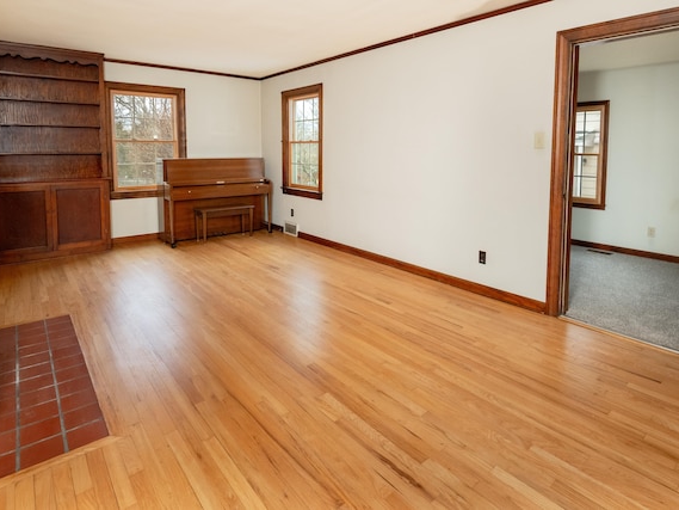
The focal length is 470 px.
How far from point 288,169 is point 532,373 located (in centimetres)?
487

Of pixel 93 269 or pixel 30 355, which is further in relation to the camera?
pixel 93 269

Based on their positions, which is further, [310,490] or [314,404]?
[314,404]

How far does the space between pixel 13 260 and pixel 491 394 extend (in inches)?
202

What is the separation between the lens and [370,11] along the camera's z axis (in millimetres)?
3788

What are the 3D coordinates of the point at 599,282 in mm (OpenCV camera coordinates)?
(2462, 260, 4433)

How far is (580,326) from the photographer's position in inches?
131

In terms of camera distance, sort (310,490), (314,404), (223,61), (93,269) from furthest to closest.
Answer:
(223,61)
(93,269)
(314,404)
(310,490)

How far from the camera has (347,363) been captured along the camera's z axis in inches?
107

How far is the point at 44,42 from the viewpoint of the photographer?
4.96m

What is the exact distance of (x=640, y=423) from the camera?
211 cm

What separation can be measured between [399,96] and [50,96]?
3927 mm

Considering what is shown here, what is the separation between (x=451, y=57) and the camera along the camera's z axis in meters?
4.11

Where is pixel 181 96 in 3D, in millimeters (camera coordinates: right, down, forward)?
(-2108, -2125, 6337)

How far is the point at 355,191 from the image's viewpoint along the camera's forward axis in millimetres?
5483

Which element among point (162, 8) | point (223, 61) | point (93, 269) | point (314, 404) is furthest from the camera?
point (223, 61)

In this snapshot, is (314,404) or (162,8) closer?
(314,404)

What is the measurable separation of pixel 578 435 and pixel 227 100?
6.20 m

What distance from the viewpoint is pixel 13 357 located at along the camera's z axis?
278 cm

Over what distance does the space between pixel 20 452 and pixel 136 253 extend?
3911mm

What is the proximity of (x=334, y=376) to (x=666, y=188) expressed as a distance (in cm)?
480

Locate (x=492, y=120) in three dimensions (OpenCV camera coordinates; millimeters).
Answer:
(1244, -1098, 3826)

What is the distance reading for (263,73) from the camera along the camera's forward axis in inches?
261
